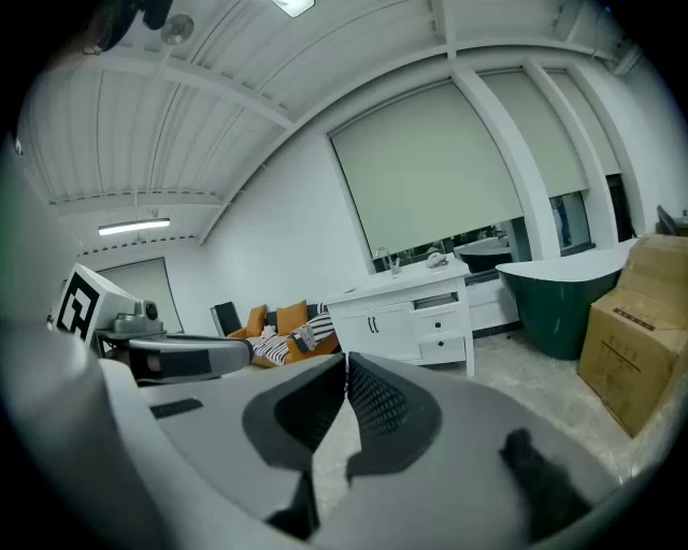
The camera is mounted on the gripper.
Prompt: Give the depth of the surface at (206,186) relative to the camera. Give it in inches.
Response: 78.6 in.

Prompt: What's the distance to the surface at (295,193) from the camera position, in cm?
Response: 182.3 cm.

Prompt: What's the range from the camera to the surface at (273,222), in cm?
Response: 207.9 cm.

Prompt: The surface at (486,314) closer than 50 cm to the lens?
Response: No.

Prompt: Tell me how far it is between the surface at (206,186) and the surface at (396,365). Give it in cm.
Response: 337.6 cm.

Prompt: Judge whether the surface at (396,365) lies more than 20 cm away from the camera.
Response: No.

